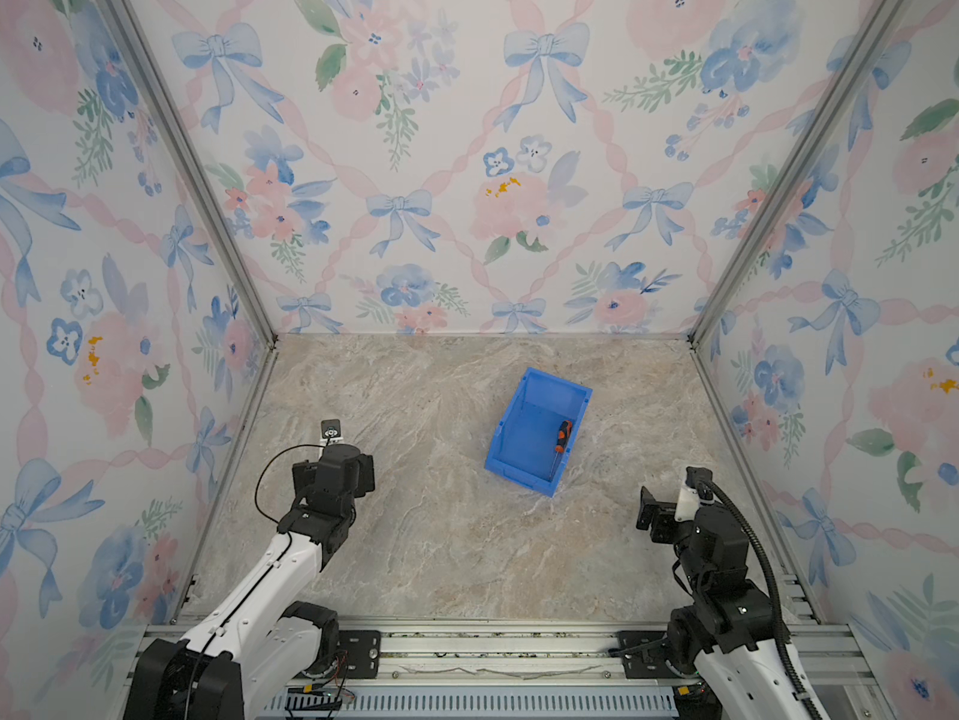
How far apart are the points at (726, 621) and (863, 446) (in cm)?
43.4
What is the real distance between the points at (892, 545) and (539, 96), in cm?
94.4
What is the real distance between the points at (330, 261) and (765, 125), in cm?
93.7
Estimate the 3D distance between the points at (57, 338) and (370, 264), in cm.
63.1
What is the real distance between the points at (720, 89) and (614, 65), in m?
0.201
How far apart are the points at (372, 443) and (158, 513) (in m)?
0.418
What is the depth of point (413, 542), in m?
0.882
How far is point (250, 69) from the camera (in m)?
0.774
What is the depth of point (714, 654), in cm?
63.2
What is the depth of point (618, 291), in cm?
115.0
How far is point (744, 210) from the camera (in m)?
0.974
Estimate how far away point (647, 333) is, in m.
1.253
